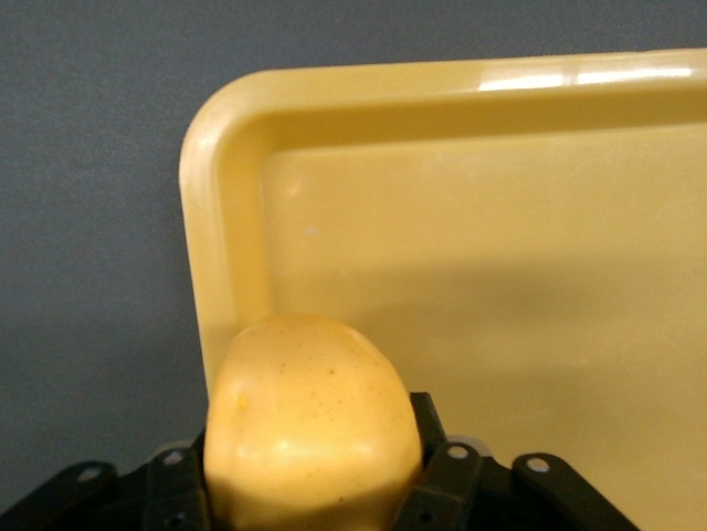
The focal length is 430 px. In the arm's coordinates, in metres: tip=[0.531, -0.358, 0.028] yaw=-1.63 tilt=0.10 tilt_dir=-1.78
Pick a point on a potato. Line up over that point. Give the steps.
Potato: at (313, 445)
Spot straight below the gripper: (327, 398)
Gap right in the image ≈ -0.006 m
Gap up in the image ≈ 0.028 m (measured parallel to the ground, though from here the point appears below the landing spot)
Image right, in the arm's axes = (cos(yaw), sin(yaw)) = (cos(-1.63), sin(-1.63)) = (-0.059, -0.998)
Image up, in the arm's axes = (-sin(yaw), cos(yaw)) = (0.998, -0.059)
Move = gap right × image right + gap up × image up = -0.006 × (-0.059, -0.998) + 0.028 × (0.998, -0.059) = (0.028, 0.004) m
Goal = tip + move = (0.531, -0.358) + (0.028, 0.004) = (0.559, -0.354) m
Distance to move = √(0.028² + 0.004²) = 0.028 m
Lined up already (within 0.02 m)? 0.028 ≥ 0.02, so no
